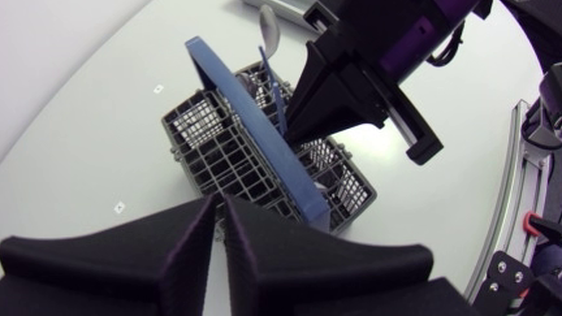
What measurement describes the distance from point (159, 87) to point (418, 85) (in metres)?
0.474

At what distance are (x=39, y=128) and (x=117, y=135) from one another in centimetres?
24.6

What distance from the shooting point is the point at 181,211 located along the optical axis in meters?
0.084

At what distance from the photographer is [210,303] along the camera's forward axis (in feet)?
1.142

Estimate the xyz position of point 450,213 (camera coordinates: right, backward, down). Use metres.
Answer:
(0.249, -0.374, 0.086)

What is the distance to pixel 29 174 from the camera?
1.469ft

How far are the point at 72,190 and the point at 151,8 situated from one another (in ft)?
1.626

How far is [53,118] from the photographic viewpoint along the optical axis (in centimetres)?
50.3

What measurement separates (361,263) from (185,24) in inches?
26.10

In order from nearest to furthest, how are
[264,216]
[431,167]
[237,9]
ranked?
[264,216]
[431,167]
[237,9]

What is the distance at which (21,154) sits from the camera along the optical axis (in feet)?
1.542

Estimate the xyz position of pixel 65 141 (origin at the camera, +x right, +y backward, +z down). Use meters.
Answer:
(-0.426, -0.475, -0.024)

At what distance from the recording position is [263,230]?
2.80 inches

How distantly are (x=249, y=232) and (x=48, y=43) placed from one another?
2.275ft

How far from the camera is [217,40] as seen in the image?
1.796 feet

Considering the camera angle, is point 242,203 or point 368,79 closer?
point 242,203

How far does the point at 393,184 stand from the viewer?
40.1 cm

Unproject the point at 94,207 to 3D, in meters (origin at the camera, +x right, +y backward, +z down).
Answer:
(-0.303, -0.415, 0.091)

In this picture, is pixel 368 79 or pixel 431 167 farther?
pixel 431 167

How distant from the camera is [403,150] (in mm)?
421

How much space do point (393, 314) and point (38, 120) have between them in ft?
2.442

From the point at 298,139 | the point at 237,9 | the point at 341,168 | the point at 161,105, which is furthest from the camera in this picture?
the point at 237,9

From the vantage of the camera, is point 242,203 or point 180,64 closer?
point 242,203
